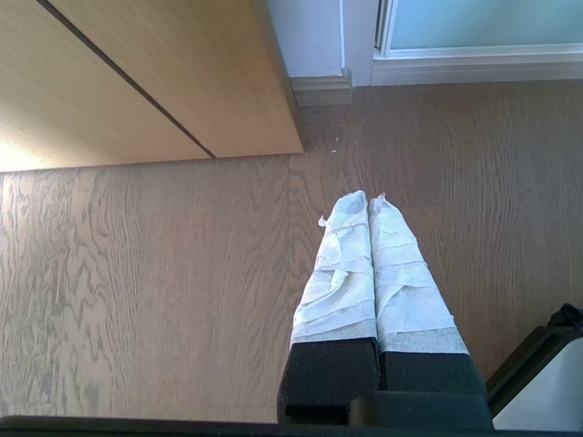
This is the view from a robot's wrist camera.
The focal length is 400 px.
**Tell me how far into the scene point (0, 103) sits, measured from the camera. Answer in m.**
0.491

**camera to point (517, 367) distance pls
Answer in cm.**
42.4

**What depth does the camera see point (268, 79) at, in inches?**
17.4

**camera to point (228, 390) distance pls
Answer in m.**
0.660

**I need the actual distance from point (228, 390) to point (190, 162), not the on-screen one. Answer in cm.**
39.8

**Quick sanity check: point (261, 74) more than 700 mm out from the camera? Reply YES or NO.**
NO

